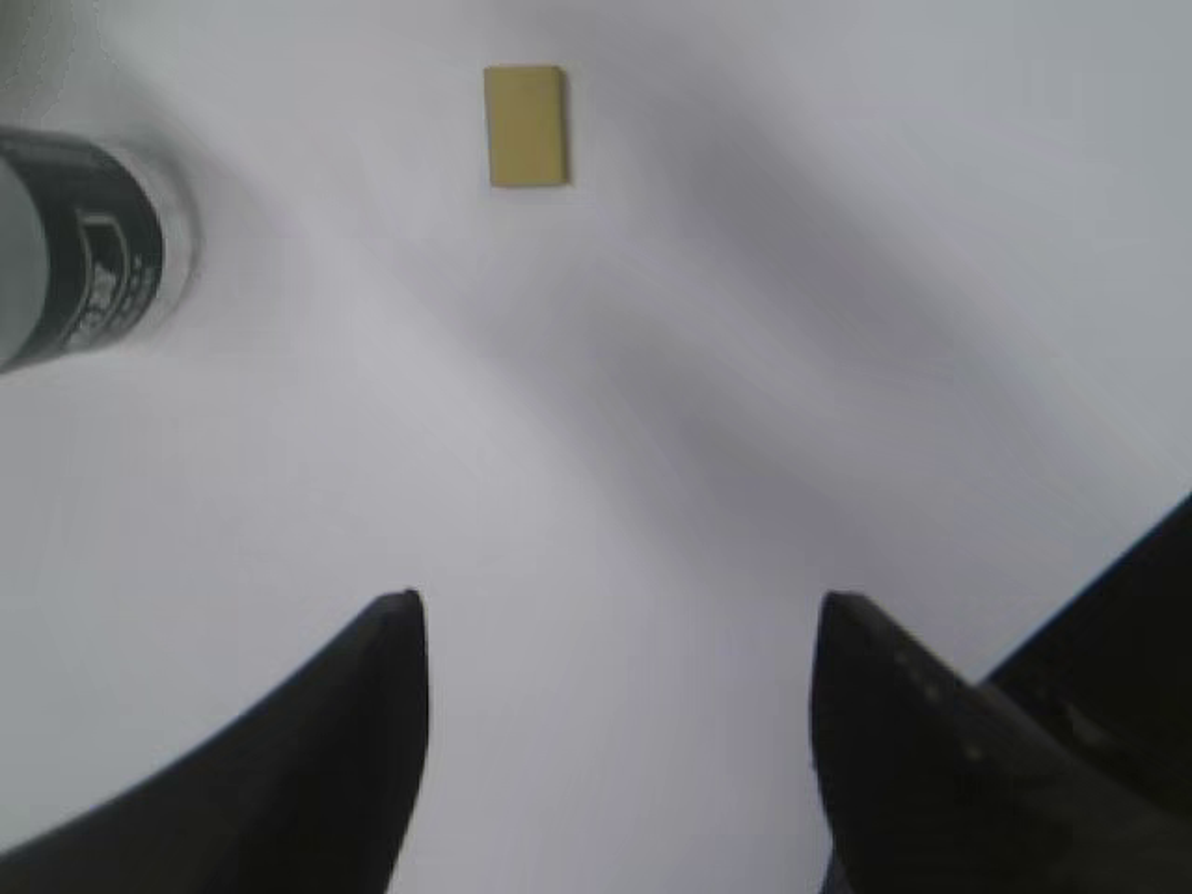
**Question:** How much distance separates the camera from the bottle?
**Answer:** 8.4 inches

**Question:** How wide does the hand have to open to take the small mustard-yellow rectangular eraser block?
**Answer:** 0.8 inches

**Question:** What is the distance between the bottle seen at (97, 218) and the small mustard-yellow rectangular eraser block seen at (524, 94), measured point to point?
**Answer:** 4.3 inches

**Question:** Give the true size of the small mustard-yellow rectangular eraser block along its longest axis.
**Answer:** 1.2 inches

